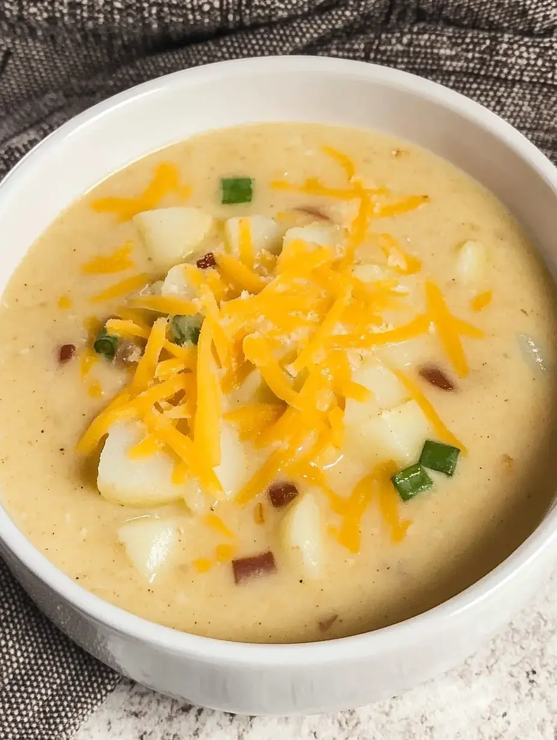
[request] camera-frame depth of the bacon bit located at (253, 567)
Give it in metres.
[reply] 0.30
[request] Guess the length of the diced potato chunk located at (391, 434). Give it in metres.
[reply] 0.02
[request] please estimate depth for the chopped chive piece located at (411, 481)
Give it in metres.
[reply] 0.31
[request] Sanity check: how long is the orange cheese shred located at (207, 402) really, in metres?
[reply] 0.03
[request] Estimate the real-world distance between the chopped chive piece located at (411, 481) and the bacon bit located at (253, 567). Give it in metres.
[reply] 0.04
